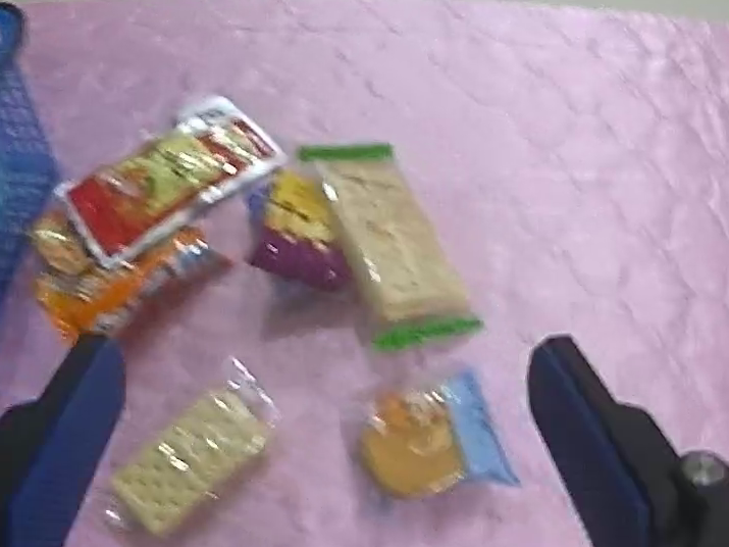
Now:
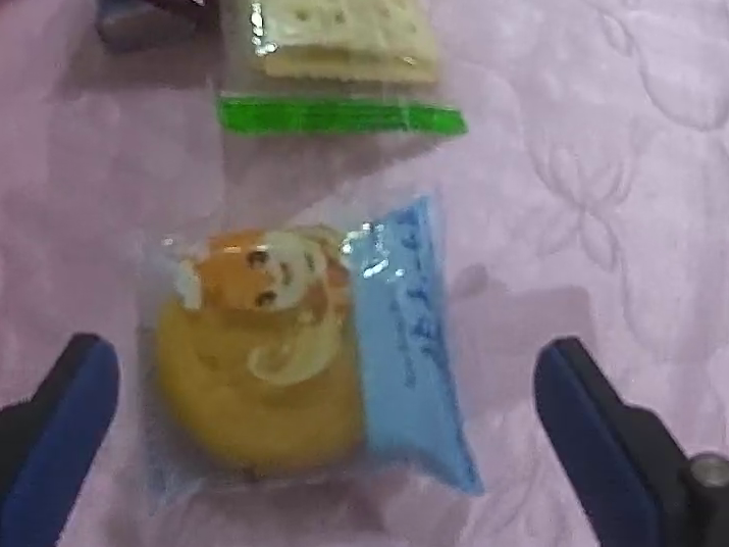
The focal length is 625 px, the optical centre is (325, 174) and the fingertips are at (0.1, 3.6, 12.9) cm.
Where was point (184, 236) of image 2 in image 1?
[359, 402]
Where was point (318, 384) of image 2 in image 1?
[441, 452]
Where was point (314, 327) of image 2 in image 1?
[436, 429]
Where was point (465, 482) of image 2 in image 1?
[513, 483]
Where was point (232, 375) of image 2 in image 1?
[403, 456]
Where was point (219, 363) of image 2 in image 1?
[397, 453]
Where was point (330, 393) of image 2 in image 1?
[447, 455]
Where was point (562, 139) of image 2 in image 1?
[532, 321]
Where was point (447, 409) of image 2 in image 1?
[498, 452]
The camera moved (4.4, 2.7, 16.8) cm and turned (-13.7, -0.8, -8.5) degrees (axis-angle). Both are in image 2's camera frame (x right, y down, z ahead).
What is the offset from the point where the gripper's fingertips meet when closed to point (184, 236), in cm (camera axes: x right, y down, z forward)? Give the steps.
In image 1: (359, 402)
Lens distortion: small
Corrected for the turn = (359, 402) rotated by (13.7, 0.8, 8.5) degrees = (344, 247)
Disparity in x = 344 - 184 = 160 px
Pixels from centre = 344 - 325 = 19 px
Depth = (focal length * move right - pixels from centre * move ahead) / disparity = (625 * 4.4 - 19 * 16.8) / 160 = (2750 - 319.2) / 160 = 2430.8 / 160 = 15.2 cm
Right of the camera = (x - centre x) * depth / focal length = (184 - 325) * 15.2 / 625 = -3.4 cm
Down from the camera = (y - centre y) * depth / focal length = (236 - 174) * 15.2 / 625 = 1.5 cm
Offset = (right, down, depth) - fingertips = (-3.4, 1.5, 15.2) - (0.1, 3.6, 12.9) = (-3.5, -2.1, 2.3) cm
Between the fingers? no
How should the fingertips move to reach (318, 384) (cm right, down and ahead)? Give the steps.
In image 1: (441, 452)
Lens distortion: too large to triangulate
Depth by eye: about 11.8 cm
Right of the camera = (x - centre x) * depth / focal length = (318 - 325) * 11.8 / 625 = -0.1 cm
Down from the camera = (y - centre y) * depth / focal length = (384 - 174) * 11.8 / 625 = 4.0 cm
Offset = (right, down, depth) - fingertips = (-0.1, 4.0, 11.8) - (0.1, 3.6, 12.9) = (-0.2, 0.4, -1.1) cm
Between the fingers? yes
